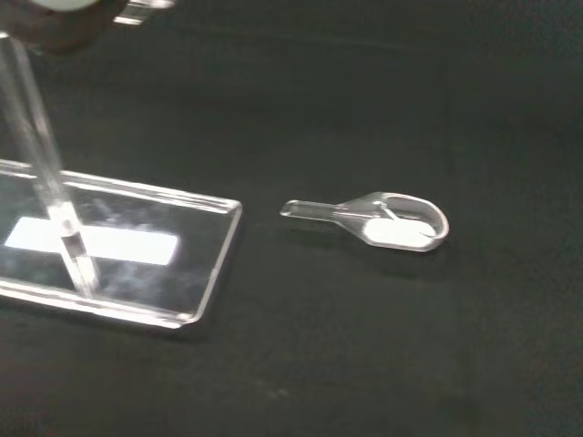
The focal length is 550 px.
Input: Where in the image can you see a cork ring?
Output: The camera can't see the cork ring from here.
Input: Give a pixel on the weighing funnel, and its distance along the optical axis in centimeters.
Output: (392, 221), 35.8 centimeters
